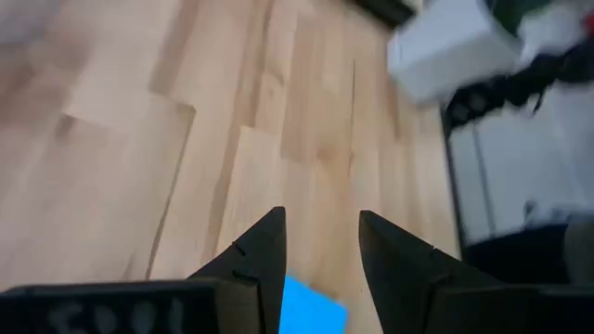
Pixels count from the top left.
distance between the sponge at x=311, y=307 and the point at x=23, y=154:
24cm
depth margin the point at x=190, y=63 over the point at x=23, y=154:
8cm
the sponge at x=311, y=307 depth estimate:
26cm
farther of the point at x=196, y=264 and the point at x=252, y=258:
The point at x=196, y=264
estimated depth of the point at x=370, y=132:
39cm
